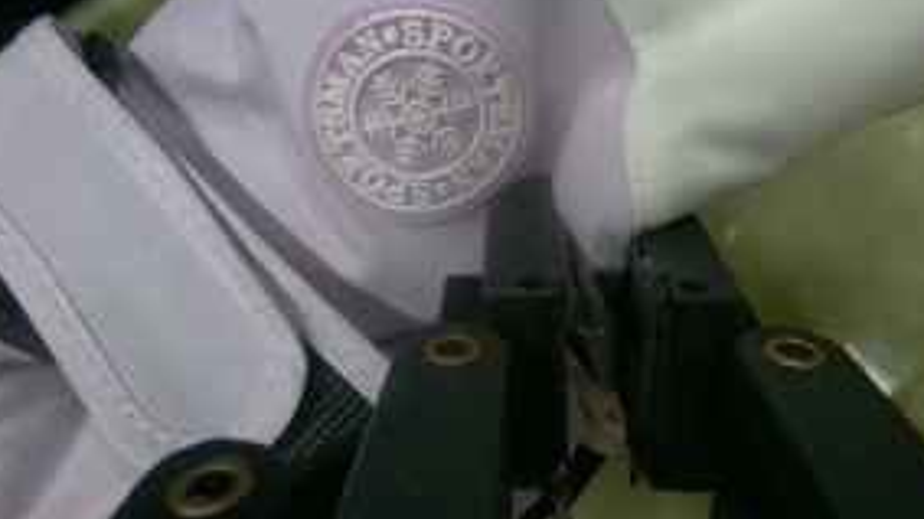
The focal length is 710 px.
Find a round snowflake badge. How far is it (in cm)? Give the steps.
Location: (419, 99)
Opposite edges: (417, 8), (417, 213)
Apparent span = 213 - 8 = 205 px
True span ≈ 2.7 cm
Distance = focal length · true span / apparent span = 710 · 2.7 / 205 = 9.4 cm
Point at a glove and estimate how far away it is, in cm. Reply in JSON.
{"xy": [612, 4], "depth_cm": 8.8}
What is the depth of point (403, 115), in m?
0.091
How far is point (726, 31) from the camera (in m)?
0.085
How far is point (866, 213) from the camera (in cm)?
19.8
